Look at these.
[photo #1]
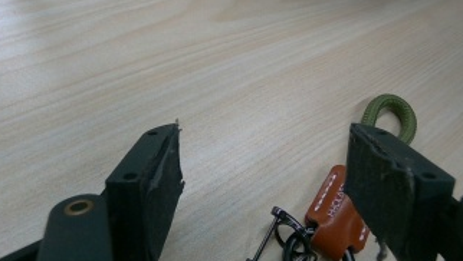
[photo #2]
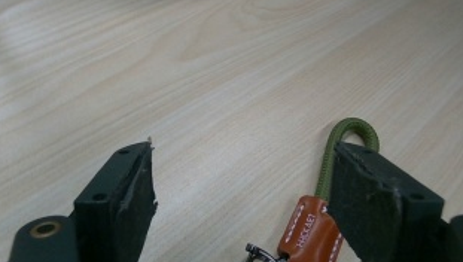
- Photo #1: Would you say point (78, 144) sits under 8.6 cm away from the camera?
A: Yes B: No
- B: No
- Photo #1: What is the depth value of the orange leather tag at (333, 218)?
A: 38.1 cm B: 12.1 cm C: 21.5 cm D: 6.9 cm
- B: 12.1 cm
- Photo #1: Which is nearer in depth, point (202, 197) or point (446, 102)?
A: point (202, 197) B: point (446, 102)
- A: point (202, 197)
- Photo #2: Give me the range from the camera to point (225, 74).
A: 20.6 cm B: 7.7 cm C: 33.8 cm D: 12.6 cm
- A: 20.6 cm
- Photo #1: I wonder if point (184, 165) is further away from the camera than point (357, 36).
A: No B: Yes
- A: No
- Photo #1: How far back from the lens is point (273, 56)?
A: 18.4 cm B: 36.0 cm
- A: 18.4 cm
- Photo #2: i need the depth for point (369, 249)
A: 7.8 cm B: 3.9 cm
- A: 7.8 cm
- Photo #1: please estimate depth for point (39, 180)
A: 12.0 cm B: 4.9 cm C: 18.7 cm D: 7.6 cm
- A: 12.0 cm
